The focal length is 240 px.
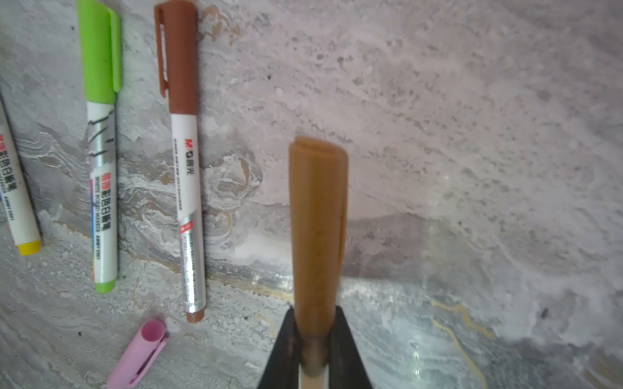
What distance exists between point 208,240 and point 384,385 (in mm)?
112

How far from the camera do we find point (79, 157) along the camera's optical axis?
0.440 feet

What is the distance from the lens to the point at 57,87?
0.13 metres

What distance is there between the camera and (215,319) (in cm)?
13.8

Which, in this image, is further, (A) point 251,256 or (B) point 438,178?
(A) point 251,256

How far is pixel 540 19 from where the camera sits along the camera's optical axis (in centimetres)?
7.6

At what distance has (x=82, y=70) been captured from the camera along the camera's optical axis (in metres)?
0.12

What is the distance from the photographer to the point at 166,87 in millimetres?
110

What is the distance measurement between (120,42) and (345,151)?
0.12 metres

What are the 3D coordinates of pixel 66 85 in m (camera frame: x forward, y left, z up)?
(0.125, 0.129, 0.054)

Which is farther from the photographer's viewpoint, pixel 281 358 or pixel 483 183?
pixel 483 183

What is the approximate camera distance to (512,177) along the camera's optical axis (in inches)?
3.49

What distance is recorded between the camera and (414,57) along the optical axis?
0.09 meters

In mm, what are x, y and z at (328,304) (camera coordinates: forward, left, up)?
(77, -5, -32)

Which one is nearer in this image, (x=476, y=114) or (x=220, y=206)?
(x=476, y=114)

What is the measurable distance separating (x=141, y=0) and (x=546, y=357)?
0.23 meters

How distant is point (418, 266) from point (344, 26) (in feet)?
0.31

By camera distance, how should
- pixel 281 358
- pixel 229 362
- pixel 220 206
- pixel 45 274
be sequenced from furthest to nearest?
pixel 45 274
pixel 229 362
pixel 220 206
pixel 281 358

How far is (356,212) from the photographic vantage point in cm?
10.5

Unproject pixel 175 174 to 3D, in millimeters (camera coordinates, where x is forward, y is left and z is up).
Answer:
(111, 63, 9)

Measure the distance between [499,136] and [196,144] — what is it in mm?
123

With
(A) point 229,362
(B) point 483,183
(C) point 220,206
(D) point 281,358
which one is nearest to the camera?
(D) point 281,358

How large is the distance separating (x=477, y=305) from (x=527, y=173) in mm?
54
